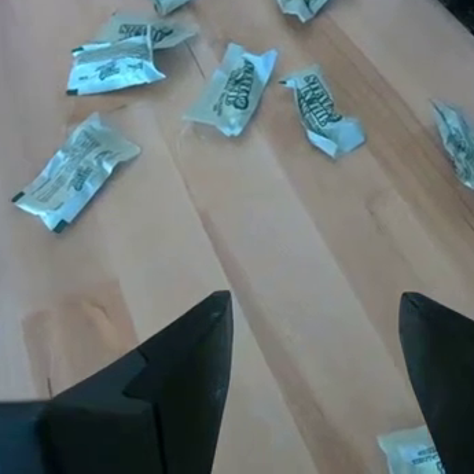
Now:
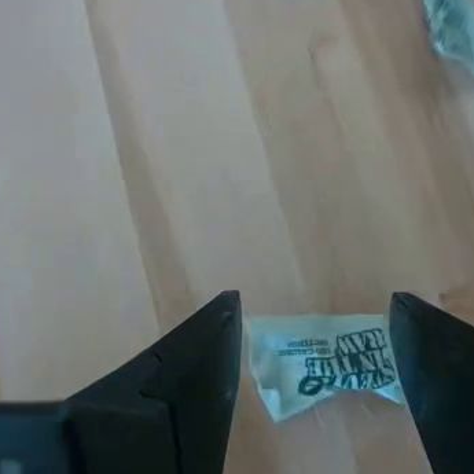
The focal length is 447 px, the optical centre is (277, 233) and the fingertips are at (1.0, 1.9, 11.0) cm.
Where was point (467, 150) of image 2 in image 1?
out of view
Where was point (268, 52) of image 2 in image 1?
[336, 217]
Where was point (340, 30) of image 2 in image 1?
[386, 187]
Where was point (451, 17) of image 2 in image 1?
[469, 154]
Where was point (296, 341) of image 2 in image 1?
[424, 449]
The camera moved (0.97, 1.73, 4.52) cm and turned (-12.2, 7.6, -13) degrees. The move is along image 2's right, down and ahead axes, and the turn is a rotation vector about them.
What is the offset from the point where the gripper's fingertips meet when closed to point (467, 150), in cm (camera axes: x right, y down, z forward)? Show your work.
Same point in image 1: out of view, so can't triangulate
Depth ≈ 16.3 cm
Right of the camera = (x − centre x) × depth ÷ focal length = (467 − 277) × 16.3 ÷ 447 = 6.9 cm
Down from the camera = (y − centre y) × depth ÷ focal length = (150 − 233) × 16.3 ÷ 447 = -3.0 cm
Offset = (right, down, depth) − fingertips = (6.9, -3.0, 16.3) − (1.0, 1.9, 11.0) = (5.9, -4.9, 5.3) cm
Between the fingers? no
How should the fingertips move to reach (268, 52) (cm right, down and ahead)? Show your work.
Same point in image 1: (336, 217)
Lens distortion: small
Corrected for the turn = (336, 217) rotated by (12.2, -7.6, 13) degrees = (291, 128)
Shift in y = 128 − 52 = 76 px
Pixels from centre = 128 − 233 = -105 px
Depth = (focal length × move down − pixels from centre × move ahead) ÷ shift = (447 × 1.73 − (-105) × 4.52) ÷ 76 = (773.31 − (-474.6)) ÷ 76 = 1247.91 ÷ 76 = 16.4 cm
Right of the camera = (x − centre x) × depth ÷ focal length = (268 − 277) × 16.4 ÷ 447 = -0.3 cm
Down from the camera = (y − centre y) × depth ÷ focal length = (52 − 233) × 16.4 ÷ 447 = -6.6 cm
Offset = (right, down, depth) − fingertips = (-0.3, -6.6, 16.4) − (1.0, 1.9, 11.0) = (-1.3, -8.5, 5.4) cm
Between the fingers? no
